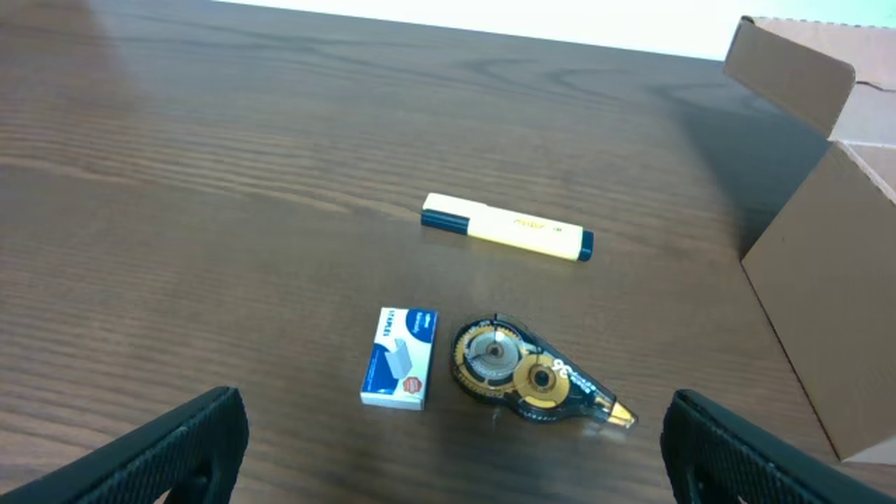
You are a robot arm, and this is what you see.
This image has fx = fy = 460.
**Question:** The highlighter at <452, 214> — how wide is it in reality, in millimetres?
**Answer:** The highlighter at <452, 214>: about 24 millimetres.

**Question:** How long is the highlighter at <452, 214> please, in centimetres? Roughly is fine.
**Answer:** Looks like 12 centimetres.

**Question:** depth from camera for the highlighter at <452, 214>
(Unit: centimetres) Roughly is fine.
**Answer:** It's about 31 centimetres away.

